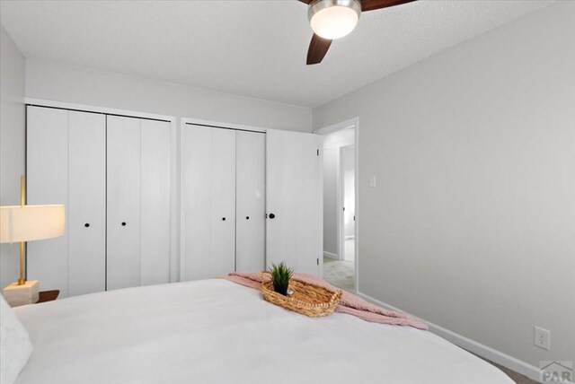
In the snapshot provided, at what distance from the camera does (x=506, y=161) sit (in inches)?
84.5

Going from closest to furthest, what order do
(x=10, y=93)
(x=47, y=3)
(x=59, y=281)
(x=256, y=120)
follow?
(x=47, y=3) < (x=10, y=93) < (x=59, y=281) < (x=256, y=120)

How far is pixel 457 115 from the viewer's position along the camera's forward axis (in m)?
2.46

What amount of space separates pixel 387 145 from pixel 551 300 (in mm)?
1804

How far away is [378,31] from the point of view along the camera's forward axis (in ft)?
7.43

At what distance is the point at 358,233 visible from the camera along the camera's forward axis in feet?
11.3

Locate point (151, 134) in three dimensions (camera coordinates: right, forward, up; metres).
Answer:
(-1.50, 3.24, 0.64)

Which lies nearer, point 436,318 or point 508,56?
point 508,56

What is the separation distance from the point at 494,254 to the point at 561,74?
1277 millimetres

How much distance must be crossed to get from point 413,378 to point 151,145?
318cm

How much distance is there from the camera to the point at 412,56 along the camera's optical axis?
267 cm

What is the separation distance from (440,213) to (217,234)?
95.2 inches

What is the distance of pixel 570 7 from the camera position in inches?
72.8

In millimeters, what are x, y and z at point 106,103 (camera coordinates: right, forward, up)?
(-1880, 3062, 919)

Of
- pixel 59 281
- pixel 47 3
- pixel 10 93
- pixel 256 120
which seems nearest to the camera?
pixel 47 3

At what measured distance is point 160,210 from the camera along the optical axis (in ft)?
10.7

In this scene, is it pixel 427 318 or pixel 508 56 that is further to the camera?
pixel 427 318

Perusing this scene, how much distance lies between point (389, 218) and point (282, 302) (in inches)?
75.0

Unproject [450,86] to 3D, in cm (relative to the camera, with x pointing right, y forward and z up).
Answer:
(139, 251, 90)

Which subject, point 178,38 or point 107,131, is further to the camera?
point 107,131

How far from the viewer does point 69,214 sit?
2.87 metres

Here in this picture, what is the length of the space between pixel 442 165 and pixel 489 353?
1.51m

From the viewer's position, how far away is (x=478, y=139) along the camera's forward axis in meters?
2.31
